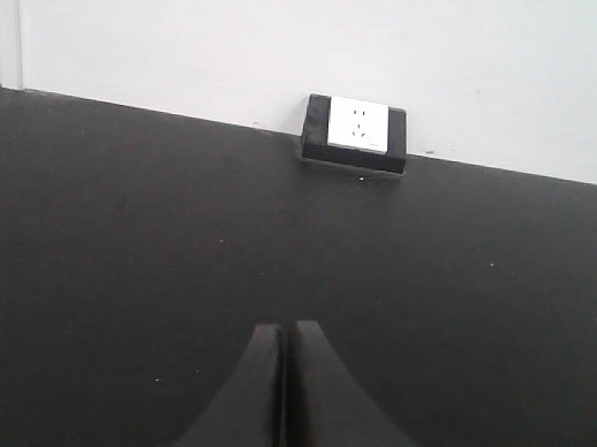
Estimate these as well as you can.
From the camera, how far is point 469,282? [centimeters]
58.1cm.
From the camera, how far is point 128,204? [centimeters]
59.1cm.
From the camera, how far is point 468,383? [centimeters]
44.9cm.
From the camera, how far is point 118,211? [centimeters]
57.5cm.
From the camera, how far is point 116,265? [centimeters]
49.6cm.
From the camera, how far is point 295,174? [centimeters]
73.4cm.
